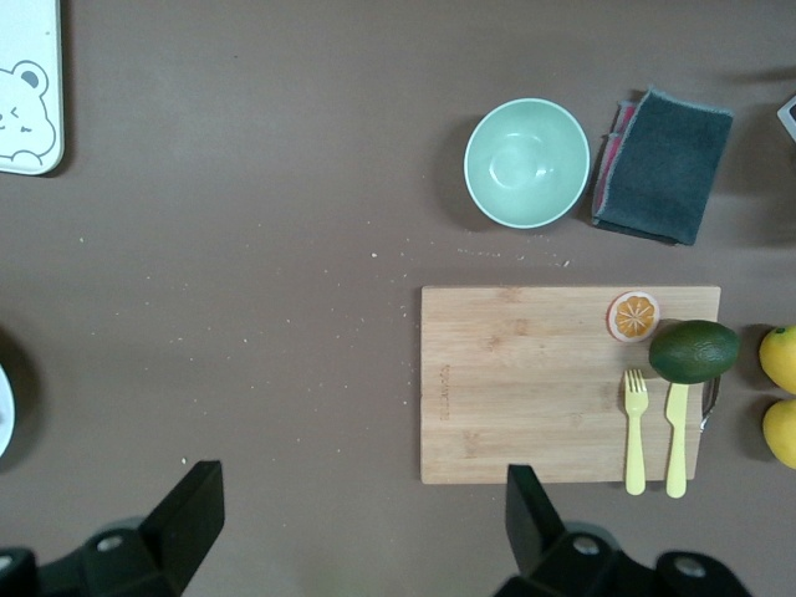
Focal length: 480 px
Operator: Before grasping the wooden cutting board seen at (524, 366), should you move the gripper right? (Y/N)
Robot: Y
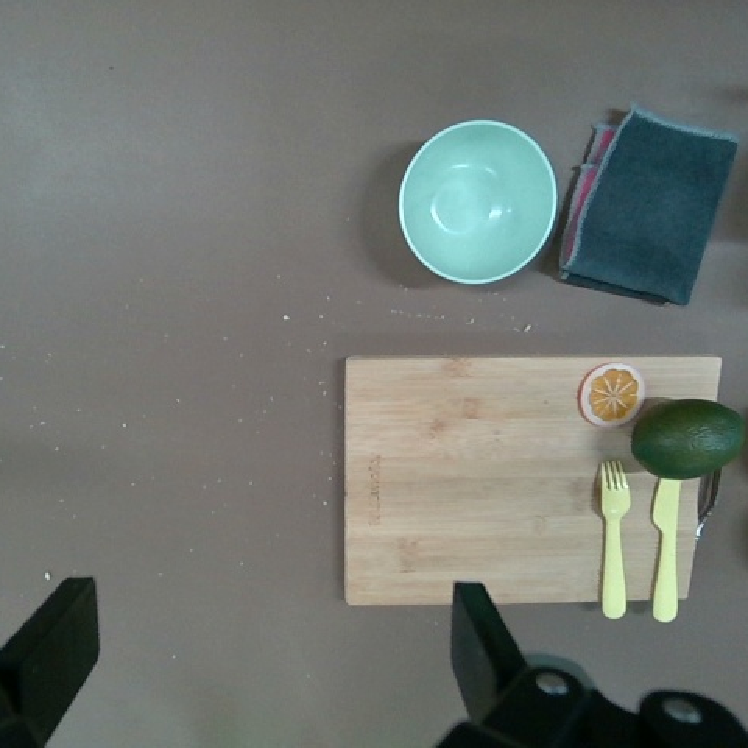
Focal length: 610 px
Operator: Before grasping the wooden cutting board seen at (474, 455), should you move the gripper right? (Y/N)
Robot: Y
